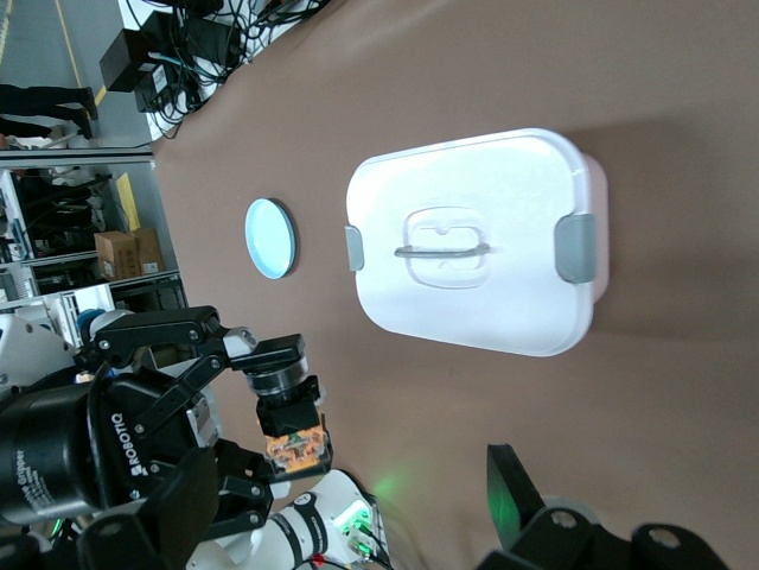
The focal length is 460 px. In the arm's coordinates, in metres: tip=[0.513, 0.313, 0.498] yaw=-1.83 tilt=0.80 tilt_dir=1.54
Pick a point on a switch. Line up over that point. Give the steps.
Switch: at (293, 418)
Spot straight below the gripper: (689, 248)
Offset right in the picture ≈ -0.090 m
Offset up in the picture ≈ -0.039 m
Picture right, in the arm's axes = (cos(yaw), sin(yaw)) = (cos(-1.83), sin(-1.83)) = (-0.256, -0.967)
Picture up, in the arm's axes = (-sin(yaw), cos(yaw)) = (0.967, -0.256)
Move = offset right × picture right + offset up × picture up = -0.090 × (-0.256, -0.967) + (-0.039) × (0.967, -0.256) = (-0.015, 0.097) m
Goal = tip + move = (0.513, 0.313) + (-0.015, 0.097) = (0.498, 0.410) m
Distance to move = √((-0.015)² + 0.097²) = 0.098 m
Lined up to begin with (within 0.02 m)? 0.098 ≥ 0.02, so no
